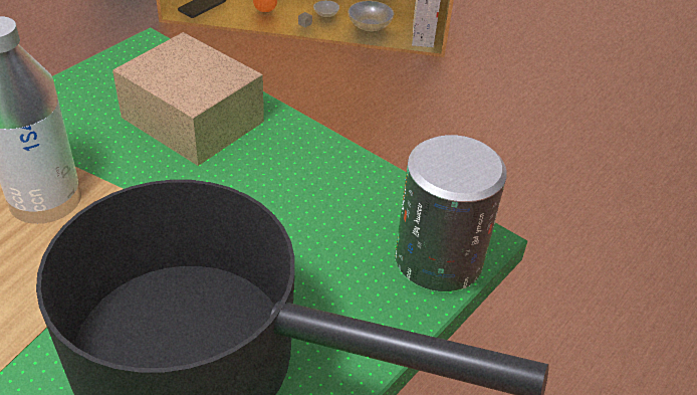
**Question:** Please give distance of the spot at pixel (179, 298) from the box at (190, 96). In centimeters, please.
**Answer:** 19.9

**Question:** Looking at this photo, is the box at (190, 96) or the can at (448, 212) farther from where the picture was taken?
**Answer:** box

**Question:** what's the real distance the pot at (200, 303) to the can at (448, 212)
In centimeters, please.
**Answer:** 20.6

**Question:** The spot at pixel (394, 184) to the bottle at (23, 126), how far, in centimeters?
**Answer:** 32.4

